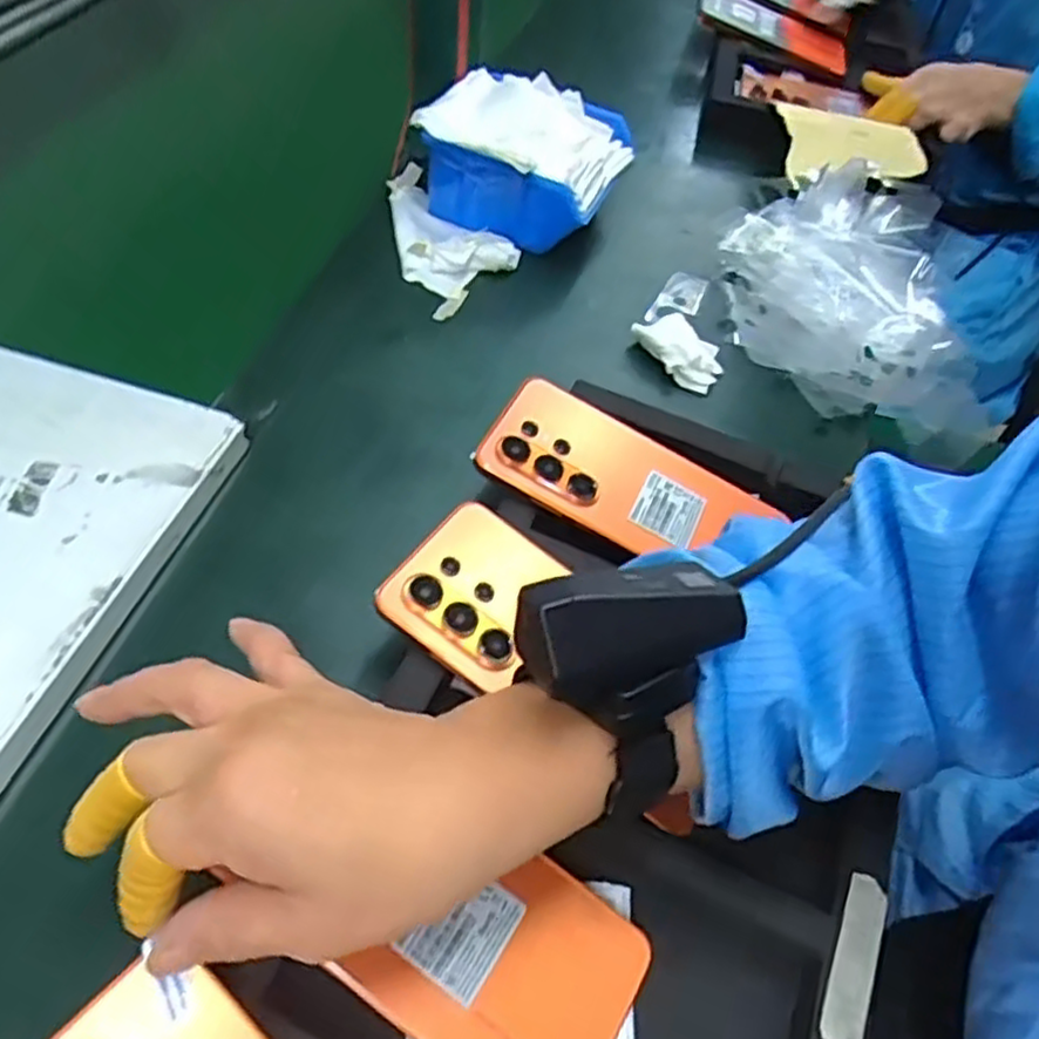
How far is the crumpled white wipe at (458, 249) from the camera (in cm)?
60.1
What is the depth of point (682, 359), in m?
0.541
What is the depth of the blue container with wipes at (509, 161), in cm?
62.1
